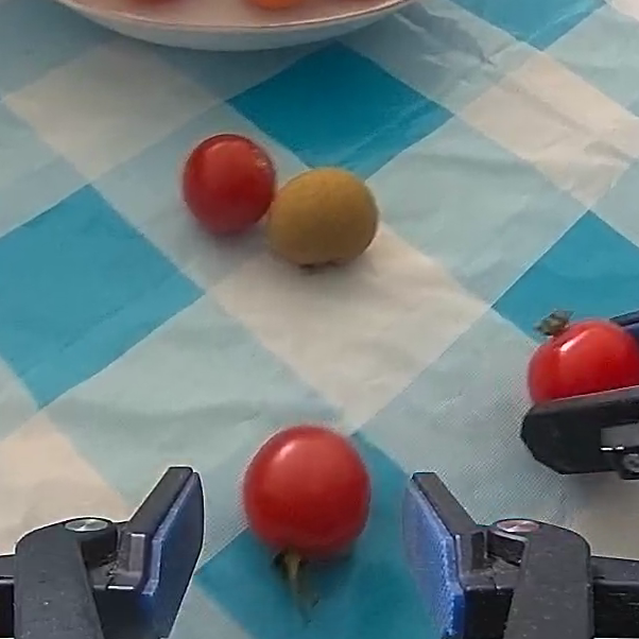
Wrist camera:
Q1. If a plate must go to the left of both the red fruit at column 591, row 353 and the tan fruit at column 321, row 220 in the image, which one must it go beside, the tan fruit at column 321, row 220 or the red fruit at column 591, row 353?
A1. the tan fruit

Q2. Putting the tan fruit at column 321, row 220 and the red fruit at column 591, row 353 in a lunchbox without changing their sideways order in the image, on which side does the red fruit at column 591, row 353 end up: right or left?
A2. right

Q3. Sweeping upward from the bottom border of the picture, would the tan fruit at column 321, row 220 be reached before the red cherry tomato at column 309, row 483?
A3. no

